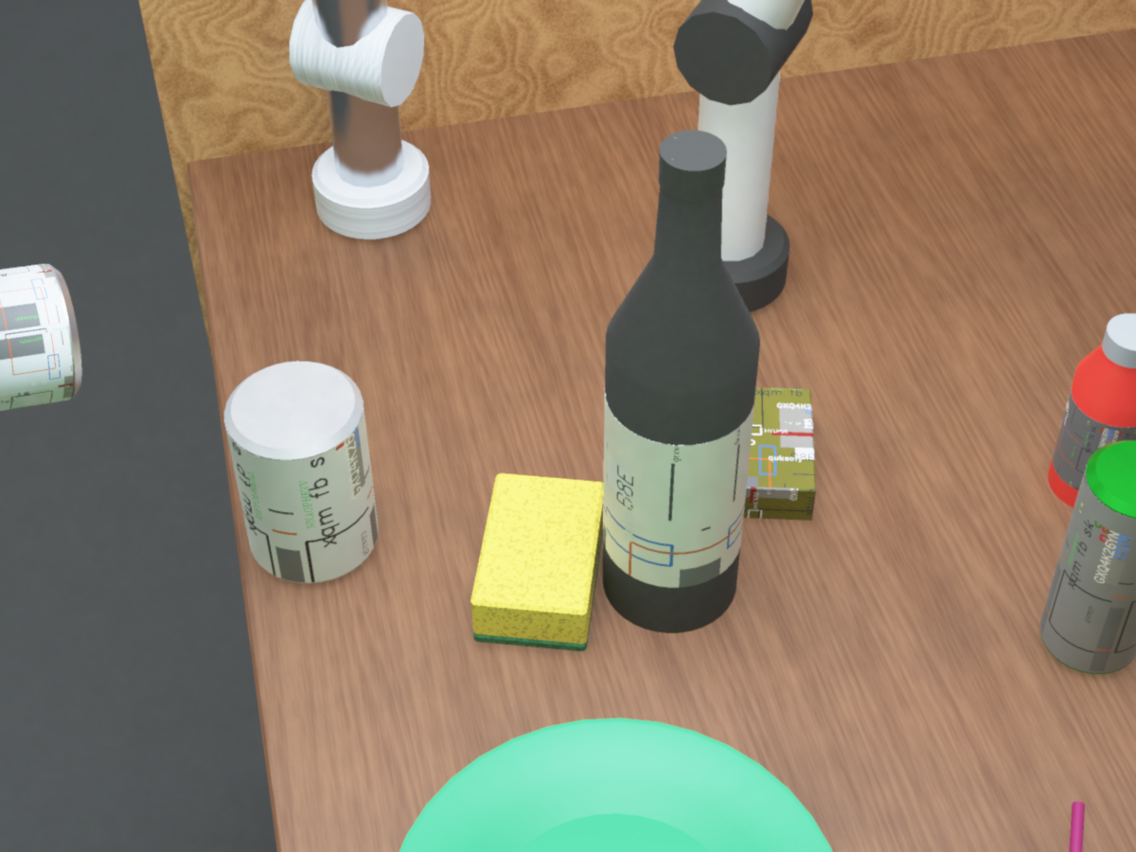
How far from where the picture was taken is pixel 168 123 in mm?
1262

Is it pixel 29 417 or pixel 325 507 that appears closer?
pixel 325 507

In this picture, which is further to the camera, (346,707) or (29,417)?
(29,417)

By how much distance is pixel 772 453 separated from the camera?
1048mm

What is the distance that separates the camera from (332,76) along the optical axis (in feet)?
3.747

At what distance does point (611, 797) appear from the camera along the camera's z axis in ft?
2.985

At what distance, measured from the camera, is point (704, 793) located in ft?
2.971

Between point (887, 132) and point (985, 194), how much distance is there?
3.69 inches

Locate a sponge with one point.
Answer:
(539, 562)

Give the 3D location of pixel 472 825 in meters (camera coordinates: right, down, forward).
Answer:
(-0.047, 0.198, 0.892)

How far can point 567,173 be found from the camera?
4.186ft

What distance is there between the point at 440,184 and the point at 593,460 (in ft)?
0.942

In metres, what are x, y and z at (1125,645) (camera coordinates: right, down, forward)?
(0.294, 0.116, 0.949)

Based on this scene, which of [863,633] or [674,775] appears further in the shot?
[863,633]

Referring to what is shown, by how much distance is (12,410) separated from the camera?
2.214m

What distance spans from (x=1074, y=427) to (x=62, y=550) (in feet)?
4.455

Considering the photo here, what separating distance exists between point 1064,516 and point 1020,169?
328 millimetres

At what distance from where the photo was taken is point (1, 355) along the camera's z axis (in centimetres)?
82.6
